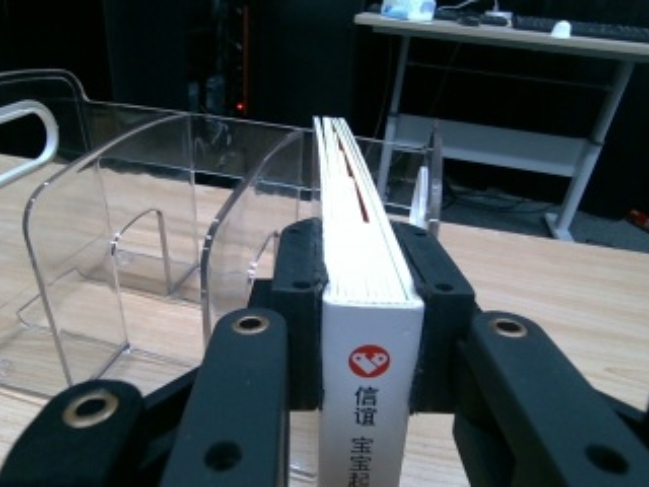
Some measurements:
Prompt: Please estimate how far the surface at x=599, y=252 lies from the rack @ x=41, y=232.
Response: approximately 445 millimetres

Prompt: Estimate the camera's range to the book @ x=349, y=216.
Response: approximately 106 millimetres

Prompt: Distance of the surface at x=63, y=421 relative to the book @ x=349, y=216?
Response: approximately 71 millimetres

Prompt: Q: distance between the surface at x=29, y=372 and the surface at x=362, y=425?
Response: approximately 246 millimetres

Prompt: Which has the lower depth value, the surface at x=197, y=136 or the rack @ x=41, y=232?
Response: the rack @ x=41, y=232

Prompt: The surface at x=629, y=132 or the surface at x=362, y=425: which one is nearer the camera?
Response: the surface at x=362, y=425

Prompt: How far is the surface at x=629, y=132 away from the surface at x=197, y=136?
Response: approximately 1980 millimetres

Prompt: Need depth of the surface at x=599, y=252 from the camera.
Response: approximately 417 millimetres

